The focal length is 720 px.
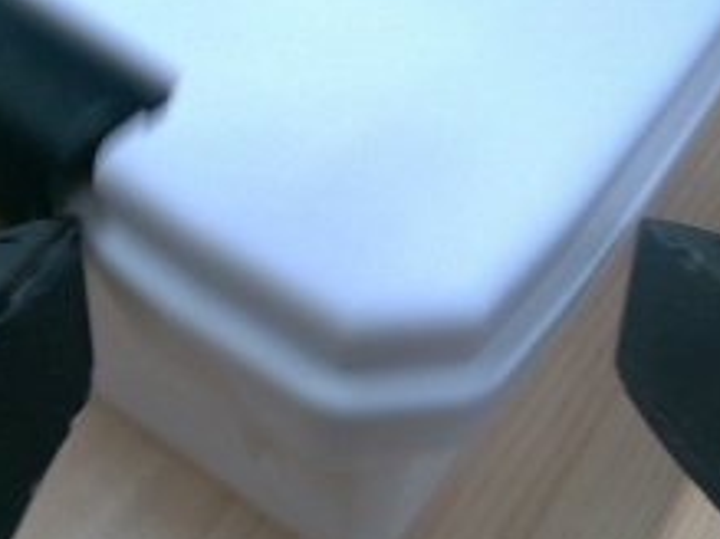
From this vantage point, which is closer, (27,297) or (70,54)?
(27,297)

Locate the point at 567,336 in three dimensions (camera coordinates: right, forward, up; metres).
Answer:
(0.070, 0.249, -0.023)

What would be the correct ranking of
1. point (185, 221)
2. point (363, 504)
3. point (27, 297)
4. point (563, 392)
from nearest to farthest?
point (27, 297), point (185, 221), point (363, 504), point (563, 392)

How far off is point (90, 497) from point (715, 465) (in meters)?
0.18

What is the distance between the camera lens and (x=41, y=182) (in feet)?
0.36

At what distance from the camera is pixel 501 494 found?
217mm

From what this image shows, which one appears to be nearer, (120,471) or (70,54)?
(70,54)

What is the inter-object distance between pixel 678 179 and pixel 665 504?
0.447ft

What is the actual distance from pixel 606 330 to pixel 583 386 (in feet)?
0.08

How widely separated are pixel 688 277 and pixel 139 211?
3.30 inches

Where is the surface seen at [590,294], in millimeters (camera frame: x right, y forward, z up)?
(81, 259, -9)

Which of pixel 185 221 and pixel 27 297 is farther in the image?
pixel 185 221

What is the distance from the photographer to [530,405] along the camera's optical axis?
23.4 centimetres

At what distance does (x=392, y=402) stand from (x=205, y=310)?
3.5cm

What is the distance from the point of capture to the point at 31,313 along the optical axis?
3.16 inches

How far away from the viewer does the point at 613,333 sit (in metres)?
0.25

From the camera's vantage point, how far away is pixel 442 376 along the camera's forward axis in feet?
0.39

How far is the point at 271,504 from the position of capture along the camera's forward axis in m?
0.20

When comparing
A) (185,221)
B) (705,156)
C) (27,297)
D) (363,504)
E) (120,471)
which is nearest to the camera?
(27,297)

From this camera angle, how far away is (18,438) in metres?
0.08

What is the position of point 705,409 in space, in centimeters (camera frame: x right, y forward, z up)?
(4.1, 8.9, -1.7)

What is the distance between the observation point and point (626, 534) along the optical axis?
21.1cm

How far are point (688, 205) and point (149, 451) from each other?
8.70 inches
